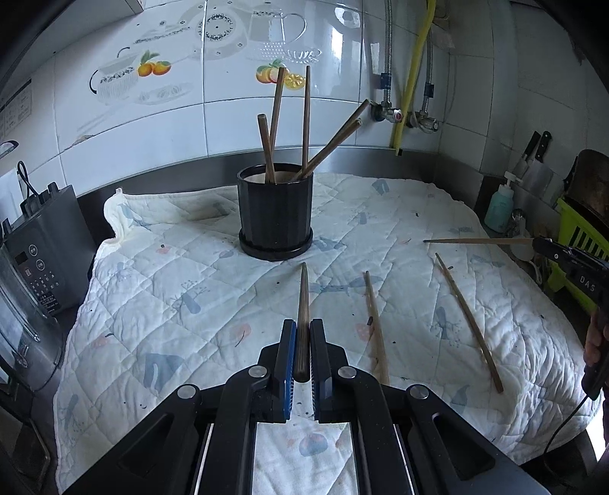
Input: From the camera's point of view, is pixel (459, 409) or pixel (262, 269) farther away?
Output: Pixel (262, 269).
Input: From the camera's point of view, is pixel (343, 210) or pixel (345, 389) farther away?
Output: Pixel (343, 210).
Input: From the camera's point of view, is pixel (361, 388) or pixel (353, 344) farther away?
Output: Pixel (353, 344).
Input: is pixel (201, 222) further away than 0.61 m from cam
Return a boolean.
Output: False
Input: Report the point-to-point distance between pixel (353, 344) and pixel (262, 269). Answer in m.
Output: 0.154 m.
